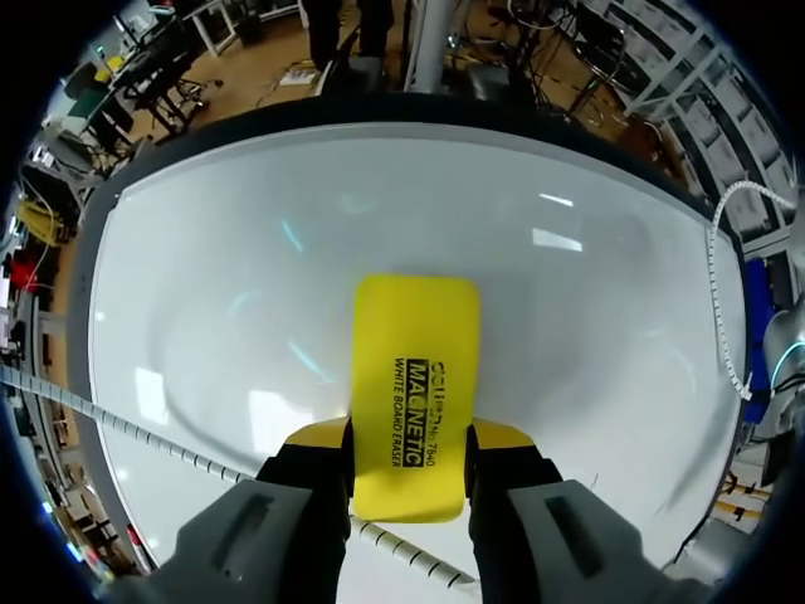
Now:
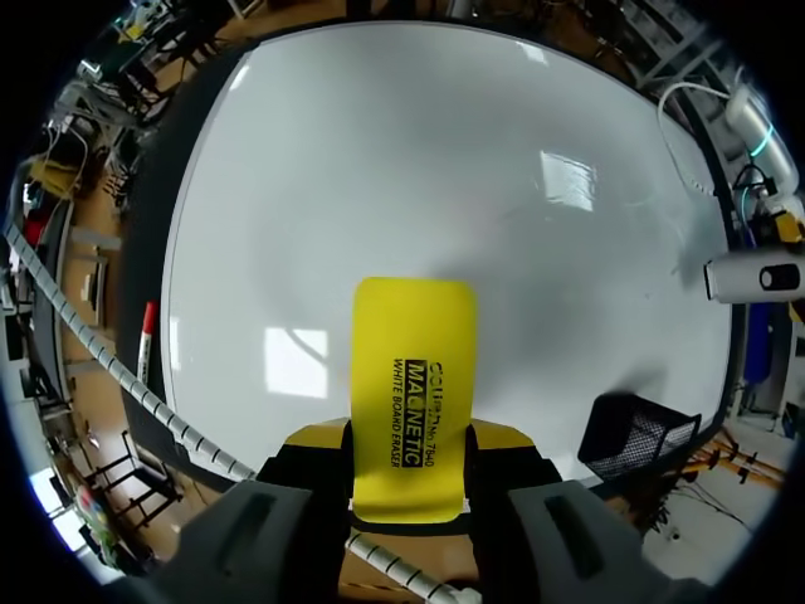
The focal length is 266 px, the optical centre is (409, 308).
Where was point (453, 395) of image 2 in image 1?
moved
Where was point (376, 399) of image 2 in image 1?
moved
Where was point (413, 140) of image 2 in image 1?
hidden
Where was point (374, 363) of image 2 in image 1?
moved
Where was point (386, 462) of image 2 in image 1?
moved
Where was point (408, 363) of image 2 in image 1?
moved
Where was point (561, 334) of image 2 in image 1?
out of view
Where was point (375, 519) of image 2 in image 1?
on the gripper
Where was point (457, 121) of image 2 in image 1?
hidden
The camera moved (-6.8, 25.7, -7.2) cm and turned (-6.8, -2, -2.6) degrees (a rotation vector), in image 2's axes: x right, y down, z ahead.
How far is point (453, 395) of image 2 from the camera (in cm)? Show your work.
Same point in image 1: it moved, so can't triangulate
Depth by eye ~ 9.0 cm
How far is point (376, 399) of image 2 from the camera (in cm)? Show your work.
Same point in image 1: it moved, so can't triangulate
Depth by eye ~ 8.9 cm
